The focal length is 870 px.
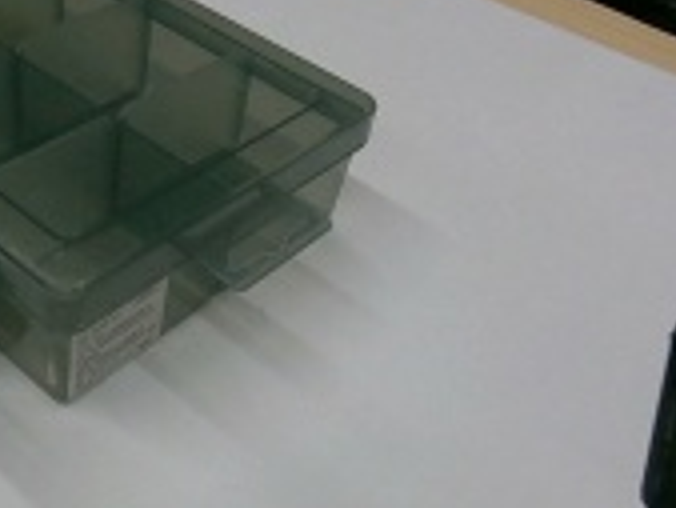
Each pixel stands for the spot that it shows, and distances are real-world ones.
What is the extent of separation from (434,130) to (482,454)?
0.157m

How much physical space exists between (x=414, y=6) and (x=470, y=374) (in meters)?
0.236

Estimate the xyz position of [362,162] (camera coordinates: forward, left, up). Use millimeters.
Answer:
(339, -7, 34)

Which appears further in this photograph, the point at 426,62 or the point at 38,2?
the point at 426,62

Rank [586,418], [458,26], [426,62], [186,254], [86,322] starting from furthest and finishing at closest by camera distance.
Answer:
[458,26]
[426,62]
[586,418]
[186,254]
[86,322]

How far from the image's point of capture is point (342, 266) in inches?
11.53

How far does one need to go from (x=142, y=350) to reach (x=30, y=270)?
56 mm

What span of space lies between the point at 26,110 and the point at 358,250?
121 millimetres

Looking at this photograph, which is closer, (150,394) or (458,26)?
(150,394)

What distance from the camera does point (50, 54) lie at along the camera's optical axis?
284mm

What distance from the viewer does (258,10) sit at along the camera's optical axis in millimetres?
413

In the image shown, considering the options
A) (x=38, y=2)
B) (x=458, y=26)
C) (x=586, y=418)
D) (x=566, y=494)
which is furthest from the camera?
(x=458, y=26)

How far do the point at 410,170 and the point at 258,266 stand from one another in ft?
0.402

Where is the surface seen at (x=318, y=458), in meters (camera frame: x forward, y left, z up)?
(0.234, 0.006, -0.054)

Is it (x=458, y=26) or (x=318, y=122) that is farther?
(x=458, y=26)

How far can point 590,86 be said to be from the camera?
41.6 cm

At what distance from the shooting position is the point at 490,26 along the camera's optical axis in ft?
1.456

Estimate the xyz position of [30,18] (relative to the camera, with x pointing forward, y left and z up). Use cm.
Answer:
(33.0, 12.1, 9.4)

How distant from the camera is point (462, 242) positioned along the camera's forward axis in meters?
0.316

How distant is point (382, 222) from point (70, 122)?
11.3cm

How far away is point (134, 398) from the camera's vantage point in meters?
0.232

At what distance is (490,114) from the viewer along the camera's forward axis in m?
0.383

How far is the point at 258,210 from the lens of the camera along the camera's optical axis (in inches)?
9.60
